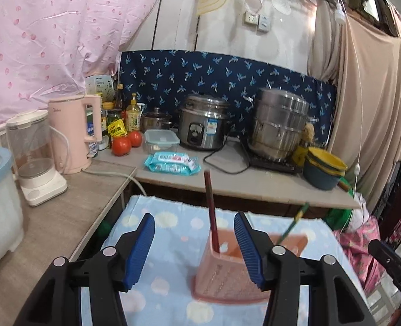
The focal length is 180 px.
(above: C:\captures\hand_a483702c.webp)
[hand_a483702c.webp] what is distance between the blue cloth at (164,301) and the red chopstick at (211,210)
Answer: 19.5 cm.
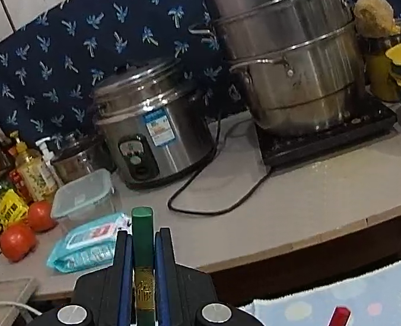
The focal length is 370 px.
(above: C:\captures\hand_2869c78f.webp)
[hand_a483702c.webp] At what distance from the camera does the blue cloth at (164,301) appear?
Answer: 24.8 cm.
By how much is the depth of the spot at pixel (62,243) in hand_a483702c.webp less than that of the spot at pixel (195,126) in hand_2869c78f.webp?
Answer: 58.1 cm.
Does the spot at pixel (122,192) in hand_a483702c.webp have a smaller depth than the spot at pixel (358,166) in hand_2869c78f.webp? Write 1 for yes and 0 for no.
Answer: 1
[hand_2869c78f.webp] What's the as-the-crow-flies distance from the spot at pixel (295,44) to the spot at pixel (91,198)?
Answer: 50.1 cm.
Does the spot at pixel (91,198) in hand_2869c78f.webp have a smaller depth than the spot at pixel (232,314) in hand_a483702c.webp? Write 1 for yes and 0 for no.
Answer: 0
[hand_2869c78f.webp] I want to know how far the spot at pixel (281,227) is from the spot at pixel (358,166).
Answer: 19.3 cm.
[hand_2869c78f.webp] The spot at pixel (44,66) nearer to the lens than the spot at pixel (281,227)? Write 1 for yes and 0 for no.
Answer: 0
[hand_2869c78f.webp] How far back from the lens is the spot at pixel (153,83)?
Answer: 77.5 cm.
